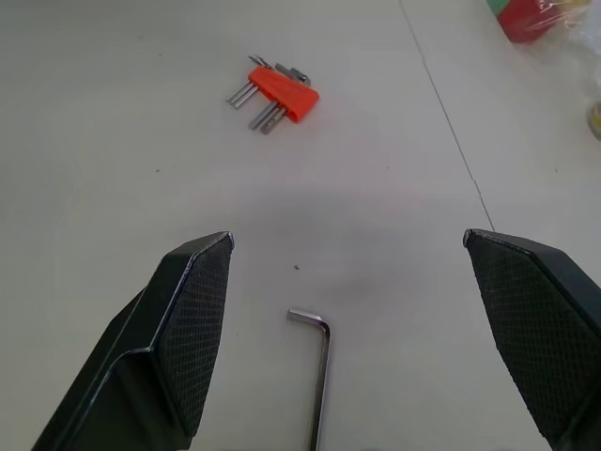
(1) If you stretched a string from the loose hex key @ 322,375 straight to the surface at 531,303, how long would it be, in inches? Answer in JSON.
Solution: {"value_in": 5.9}
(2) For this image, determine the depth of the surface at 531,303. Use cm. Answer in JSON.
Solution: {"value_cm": 7.3}
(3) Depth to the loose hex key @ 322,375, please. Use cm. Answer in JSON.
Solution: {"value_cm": 20.4}
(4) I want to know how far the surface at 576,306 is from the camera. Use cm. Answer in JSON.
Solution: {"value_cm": 6.1}
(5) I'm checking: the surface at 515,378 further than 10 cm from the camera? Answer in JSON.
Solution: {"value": false}
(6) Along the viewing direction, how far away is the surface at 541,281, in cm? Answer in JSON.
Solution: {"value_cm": 7.0}
